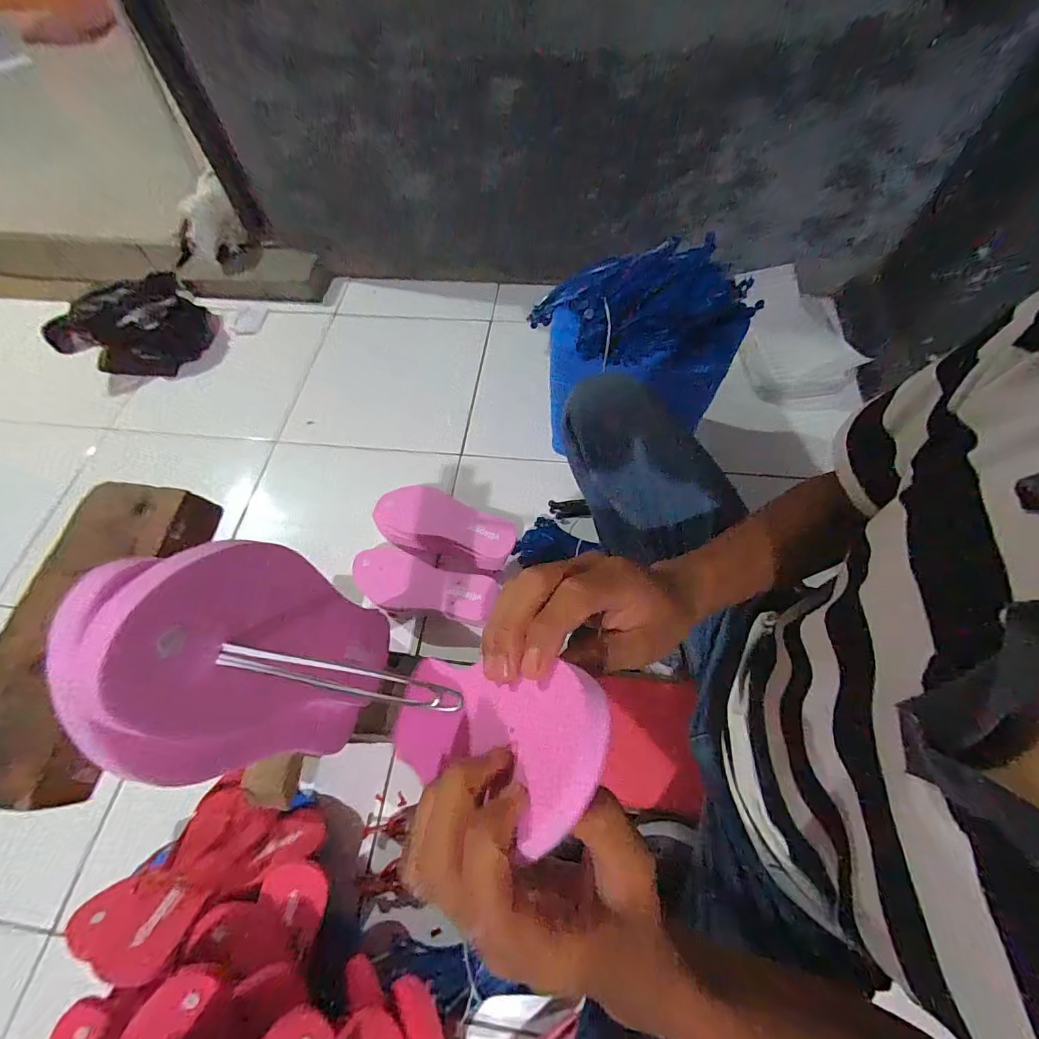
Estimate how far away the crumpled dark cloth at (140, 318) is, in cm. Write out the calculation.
Edges: (41, 326), (218, 326)
True span ≈ 41.4 cm
Span in the image = 218 − 41 = 177 px
Focal length ≈ 450 px
Distance = focal length × true span ÷ span in the image = 450 × 41.4 ÷ 177 = 105.3 cm
